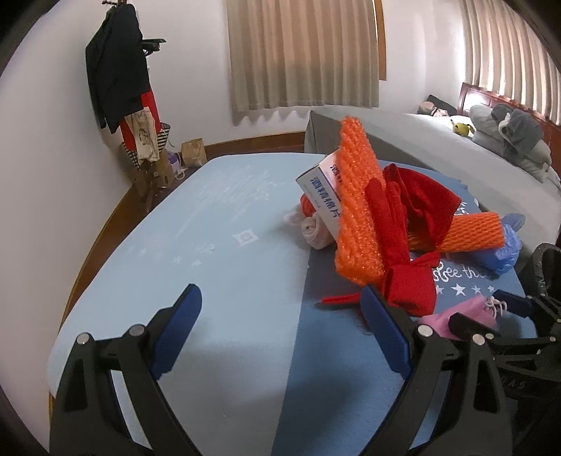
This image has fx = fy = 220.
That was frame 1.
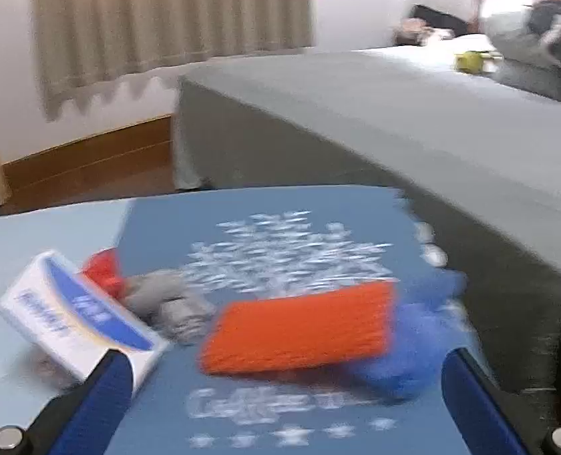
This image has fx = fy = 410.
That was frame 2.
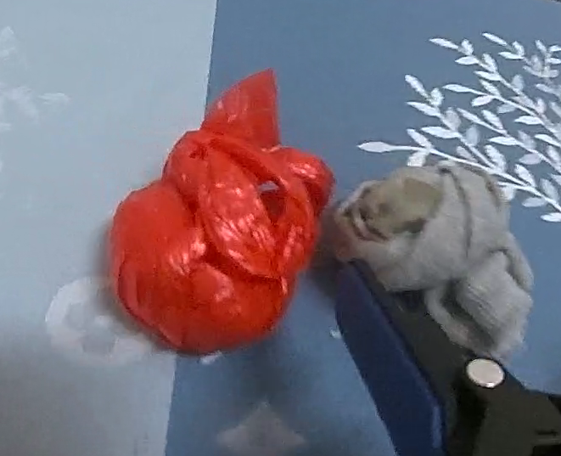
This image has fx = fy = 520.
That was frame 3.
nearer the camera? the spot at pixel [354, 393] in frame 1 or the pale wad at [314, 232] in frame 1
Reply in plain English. I'd say the spot at pixel [354, 393] in frame 1.
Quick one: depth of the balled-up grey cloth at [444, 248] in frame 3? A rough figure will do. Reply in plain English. It's about 141mm away.
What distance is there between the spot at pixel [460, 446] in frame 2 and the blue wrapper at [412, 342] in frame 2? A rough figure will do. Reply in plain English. It comes to 76mm.
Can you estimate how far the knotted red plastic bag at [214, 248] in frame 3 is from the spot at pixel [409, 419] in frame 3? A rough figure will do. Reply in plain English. Straight line: 65mm.
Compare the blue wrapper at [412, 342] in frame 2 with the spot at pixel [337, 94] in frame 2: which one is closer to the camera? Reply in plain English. Going with the blue wrapper at [412, 342] in frame 2.
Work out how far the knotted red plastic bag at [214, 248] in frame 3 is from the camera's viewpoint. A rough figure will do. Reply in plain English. The knotted red plastic bag at [214, 248] in frame 3 sits about 129mm away.
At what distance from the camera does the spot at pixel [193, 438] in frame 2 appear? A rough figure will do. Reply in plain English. Somewhere near 228mm.
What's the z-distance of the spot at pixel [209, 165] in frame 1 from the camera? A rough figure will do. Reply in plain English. Estimated at 457mm.
